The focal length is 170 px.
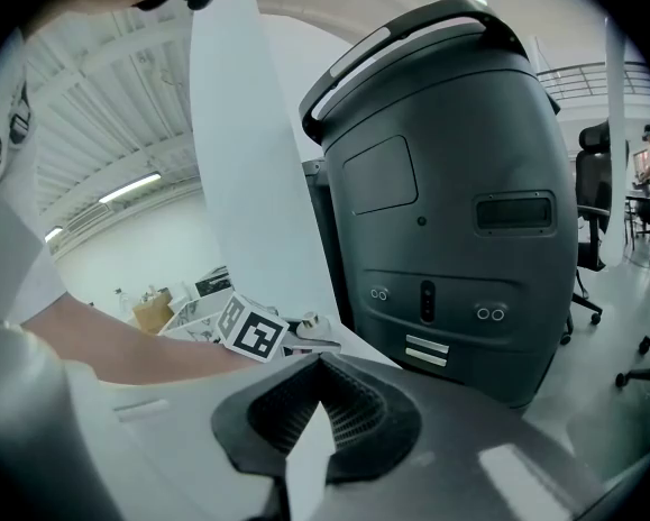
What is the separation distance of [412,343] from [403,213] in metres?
0.267

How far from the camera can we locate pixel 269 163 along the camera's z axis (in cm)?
34.2

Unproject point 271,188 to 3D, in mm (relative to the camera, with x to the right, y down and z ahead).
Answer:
(-119, -162, 351)

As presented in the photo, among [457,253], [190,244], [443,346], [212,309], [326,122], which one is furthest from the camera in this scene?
[190,244]

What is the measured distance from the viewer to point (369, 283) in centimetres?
38.4

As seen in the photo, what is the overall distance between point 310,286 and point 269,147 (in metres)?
0.345

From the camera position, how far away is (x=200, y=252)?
2858 mm

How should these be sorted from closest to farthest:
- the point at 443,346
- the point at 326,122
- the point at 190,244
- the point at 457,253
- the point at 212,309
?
the point at 457,253
the point at 443,346
the point at 326,122
the point at 212,309
the point at 190,244

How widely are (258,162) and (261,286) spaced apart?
0.919 feet

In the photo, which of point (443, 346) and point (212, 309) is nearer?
point (443, 346)

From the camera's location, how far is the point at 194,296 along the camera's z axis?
288.0cm

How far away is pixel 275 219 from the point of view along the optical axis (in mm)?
364

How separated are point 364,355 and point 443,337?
0.160 metres

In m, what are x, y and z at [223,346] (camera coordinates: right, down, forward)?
(-0.145, 0.122, 0.204)

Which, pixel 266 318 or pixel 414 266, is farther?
pixel 414 266

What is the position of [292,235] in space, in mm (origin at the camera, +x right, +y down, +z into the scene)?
(-75, -59, 384)

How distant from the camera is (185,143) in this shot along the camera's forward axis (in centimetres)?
159.1

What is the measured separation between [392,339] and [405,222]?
0.266 m

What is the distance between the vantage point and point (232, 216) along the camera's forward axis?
32.5cm

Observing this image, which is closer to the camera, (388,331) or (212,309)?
(388,331)

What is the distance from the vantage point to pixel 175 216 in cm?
255.7

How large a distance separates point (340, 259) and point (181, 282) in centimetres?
368.6

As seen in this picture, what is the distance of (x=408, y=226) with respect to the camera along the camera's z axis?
27.6 centimetres
